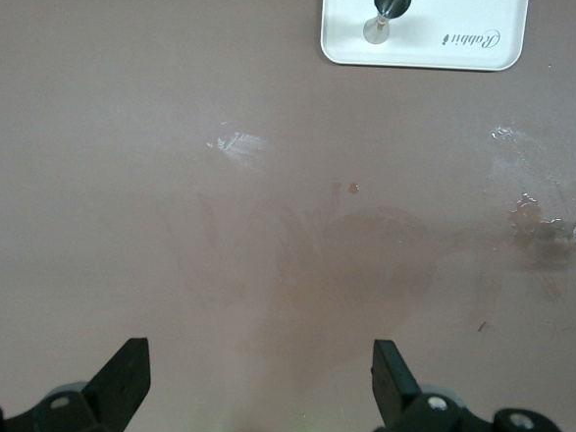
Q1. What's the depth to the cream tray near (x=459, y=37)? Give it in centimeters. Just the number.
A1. 59.0

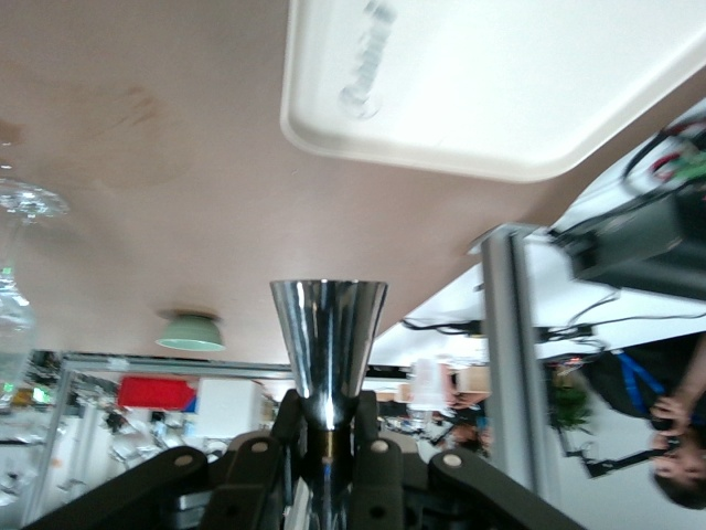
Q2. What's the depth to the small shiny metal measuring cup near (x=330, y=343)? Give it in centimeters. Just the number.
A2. 13.3

